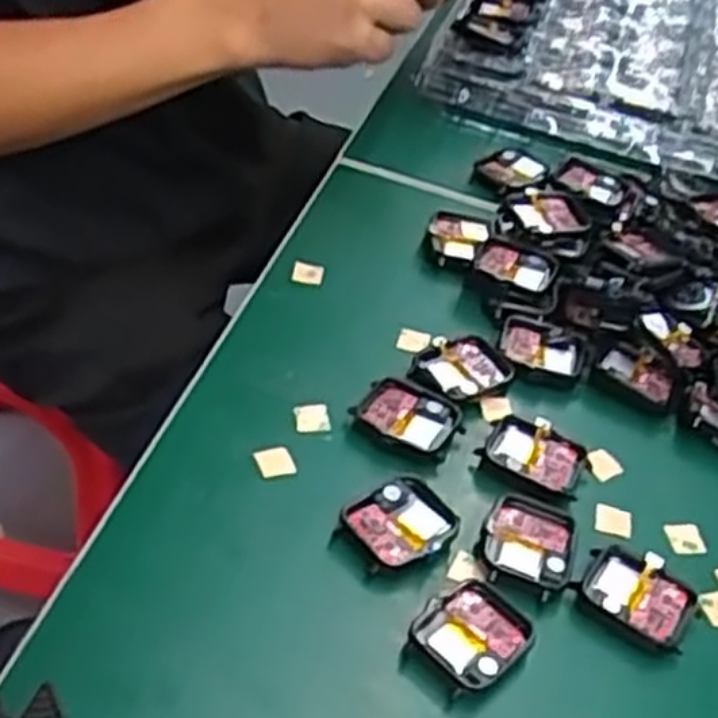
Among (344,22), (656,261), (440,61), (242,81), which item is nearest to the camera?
(656,261)

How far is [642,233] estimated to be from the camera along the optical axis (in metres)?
0.575

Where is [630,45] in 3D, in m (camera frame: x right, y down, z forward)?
(0.191, -0.219, 0.722)

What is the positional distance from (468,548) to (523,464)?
2.14 inches

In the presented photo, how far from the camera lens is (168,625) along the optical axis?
0.371m

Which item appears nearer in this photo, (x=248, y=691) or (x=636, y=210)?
(x=248, y=691)

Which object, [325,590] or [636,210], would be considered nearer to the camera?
[325,590]

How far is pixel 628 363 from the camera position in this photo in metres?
0.514

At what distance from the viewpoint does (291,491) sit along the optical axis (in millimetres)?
424

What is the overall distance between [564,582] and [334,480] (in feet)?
0.346

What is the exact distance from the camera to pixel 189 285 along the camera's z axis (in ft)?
2.571

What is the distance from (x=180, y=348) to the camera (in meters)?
0.769

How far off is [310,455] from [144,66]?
0.292 m

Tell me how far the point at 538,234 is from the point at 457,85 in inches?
6.46

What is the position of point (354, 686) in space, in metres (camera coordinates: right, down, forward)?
(-0.001, 0.121, 0.357)

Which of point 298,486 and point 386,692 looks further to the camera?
point 298,486

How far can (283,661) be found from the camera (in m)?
0.362

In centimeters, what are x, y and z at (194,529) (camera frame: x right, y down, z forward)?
(-6.9, 7.2, 41.0)

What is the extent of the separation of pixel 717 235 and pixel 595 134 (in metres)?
0.111

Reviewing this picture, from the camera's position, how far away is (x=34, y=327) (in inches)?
29.94

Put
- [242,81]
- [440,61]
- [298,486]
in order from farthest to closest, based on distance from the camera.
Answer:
[242,81] → [440,61] → [298,486]

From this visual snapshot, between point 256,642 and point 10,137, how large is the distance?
0.390m

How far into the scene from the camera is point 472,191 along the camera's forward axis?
61.6 cm
